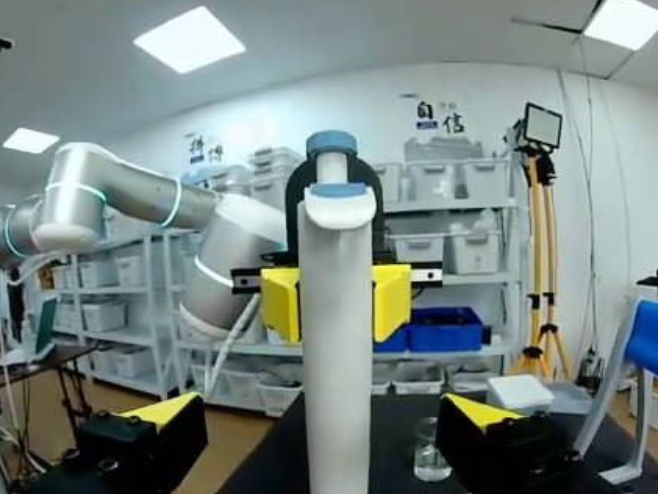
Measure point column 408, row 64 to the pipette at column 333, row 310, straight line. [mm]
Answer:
2804
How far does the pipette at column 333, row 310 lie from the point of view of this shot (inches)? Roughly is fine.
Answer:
4
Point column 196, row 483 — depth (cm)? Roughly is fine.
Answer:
124
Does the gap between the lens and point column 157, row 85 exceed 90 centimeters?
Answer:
yep
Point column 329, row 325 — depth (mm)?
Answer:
103
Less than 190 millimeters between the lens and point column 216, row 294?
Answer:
nope
